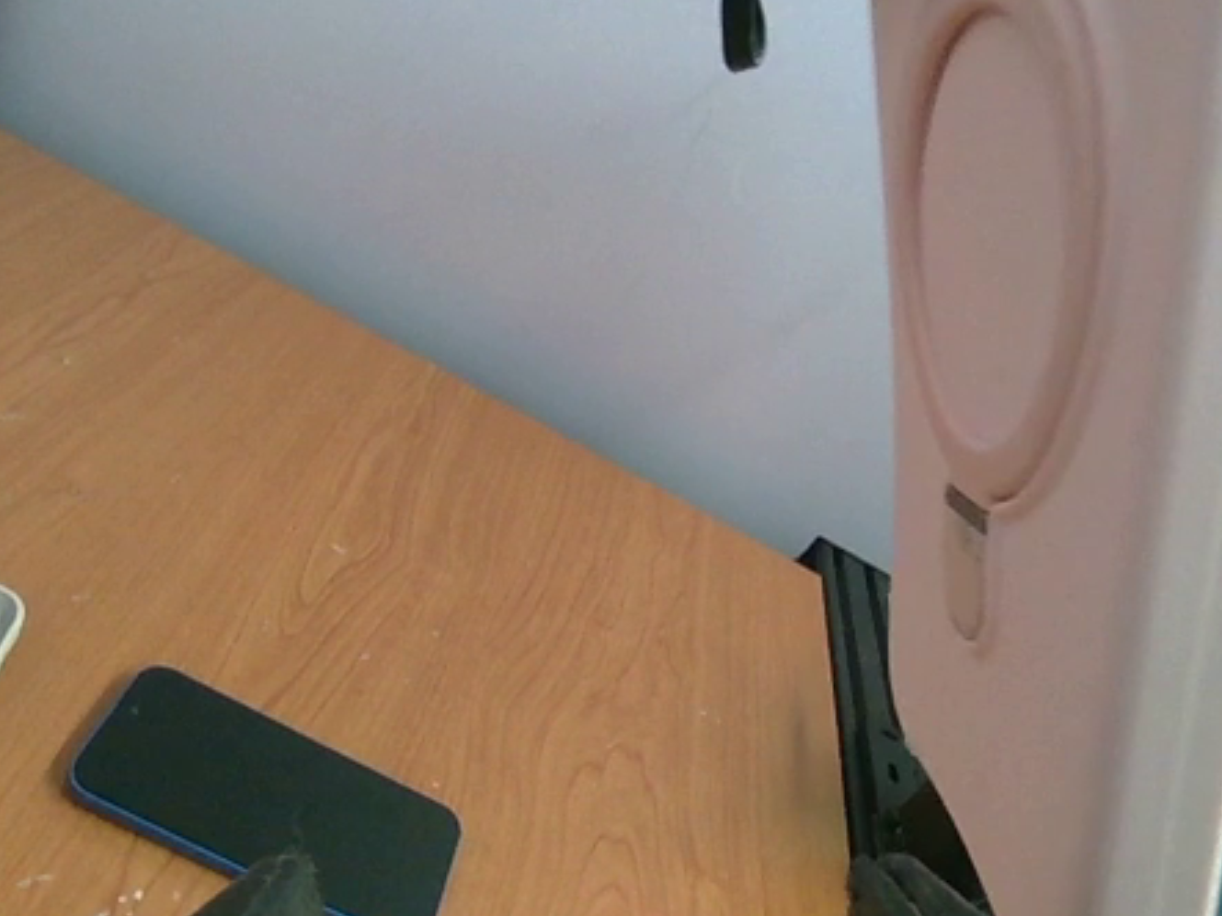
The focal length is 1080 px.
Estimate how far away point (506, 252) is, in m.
0.766
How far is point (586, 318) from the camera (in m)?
0.783
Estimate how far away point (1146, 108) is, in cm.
7.8
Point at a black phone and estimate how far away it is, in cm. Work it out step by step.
Position in the image: (188, 768)
Endpoints: (101, 724), (442, 894)
Apparent size = sqrt((442 - 101)^2 + (894 - 724)^2) = 381 px
Physical size: about 14.5 cm
Depth = focal length * physical size / apparent size = 1080 * 14.5 / 381 = 41.1 cm
